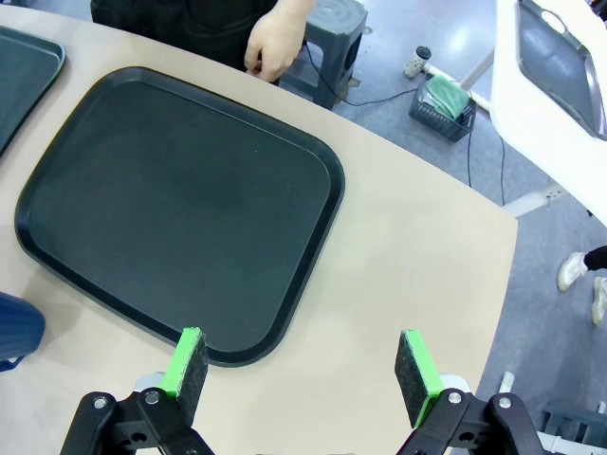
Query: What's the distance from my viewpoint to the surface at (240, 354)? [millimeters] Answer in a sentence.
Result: The depth is 319 millimeters.
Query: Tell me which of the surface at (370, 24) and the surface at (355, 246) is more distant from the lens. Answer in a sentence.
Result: The surface at (370, 24) is further.
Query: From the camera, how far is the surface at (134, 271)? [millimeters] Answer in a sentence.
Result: I'd say 321 millimeters.
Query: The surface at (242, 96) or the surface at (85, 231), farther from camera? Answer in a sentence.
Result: It would be the surface at (242, 96).
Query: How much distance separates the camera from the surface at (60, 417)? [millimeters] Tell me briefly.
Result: Roughly 269 millimeters from the viewpoint.
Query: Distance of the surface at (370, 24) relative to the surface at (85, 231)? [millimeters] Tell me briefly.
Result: ~1822 millimeters
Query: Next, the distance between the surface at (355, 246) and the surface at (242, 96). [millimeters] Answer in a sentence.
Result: It comes to 226 millimeters.
